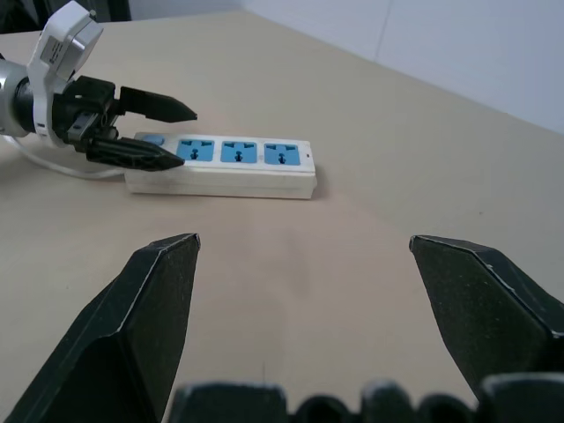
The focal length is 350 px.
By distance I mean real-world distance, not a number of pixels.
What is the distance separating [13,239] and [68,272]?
59mm

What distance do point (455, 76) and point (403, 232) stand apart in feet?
1.26

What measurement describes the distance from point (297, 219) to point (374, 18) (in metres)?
0.51

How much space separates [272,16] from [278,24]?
6.8 centimetres

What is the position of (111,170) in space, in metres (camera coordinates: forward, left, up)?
(0.332, 0.159, 0.038)

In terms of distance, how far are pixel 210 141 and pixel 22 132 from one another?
16.3cm

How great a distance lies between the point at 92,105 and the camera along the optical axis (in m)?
0.29

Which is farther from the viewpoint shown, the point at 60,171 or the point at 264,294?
the point at 60,171

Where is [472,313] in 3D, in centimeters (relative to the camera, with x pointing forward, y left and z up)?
(7.4, -4.2, -2.2)

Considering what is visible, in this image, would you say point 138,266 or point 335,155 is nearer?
point 138,266

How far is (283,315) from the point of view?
0.801 ft

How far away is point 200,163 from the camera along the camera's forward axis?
1.044 ft

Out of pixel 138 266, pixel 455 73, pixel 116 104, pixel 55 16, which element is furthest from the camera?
pixel 455 73

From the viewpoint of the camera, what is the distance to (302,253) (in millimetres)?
292

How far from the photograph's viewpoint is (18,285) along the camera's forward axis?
23.5 cm

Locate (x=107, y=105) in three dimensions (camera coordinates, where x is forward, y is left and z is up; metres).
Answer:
(0.307, 0.150, 0.093)

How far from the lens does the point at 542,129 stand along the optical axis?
0.56m

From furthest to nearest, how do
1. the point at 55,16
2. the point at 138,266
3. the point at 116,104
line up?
the point at 116,104
the point at 55,16
the point at 138,266

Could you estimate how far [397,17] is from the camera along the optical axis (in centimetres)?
60.7

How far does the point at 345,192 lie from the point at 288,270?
126 millimetres

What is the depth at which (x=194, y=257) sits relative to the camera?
0.334ft

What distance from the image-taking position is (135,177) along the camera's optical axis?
312 millimetres
